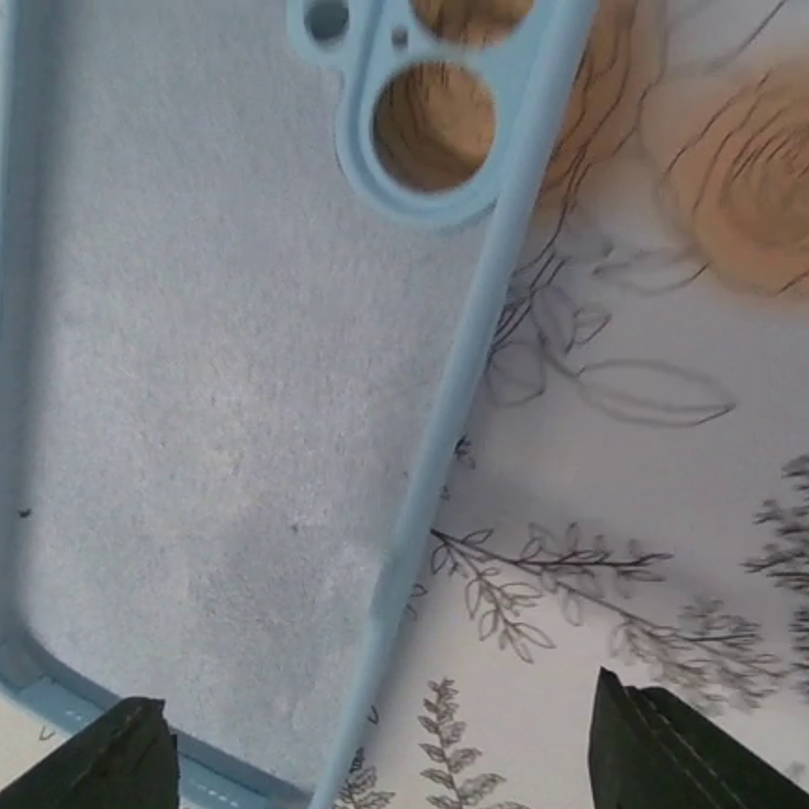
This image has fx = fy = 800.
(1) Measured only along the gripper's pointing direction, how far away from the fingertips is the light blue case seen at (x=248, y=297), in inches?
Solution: 2.1
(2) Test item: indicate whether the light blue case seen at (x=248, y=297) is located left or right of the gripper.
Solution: left
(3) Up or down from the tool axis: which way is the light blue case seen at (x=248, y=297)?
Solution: up
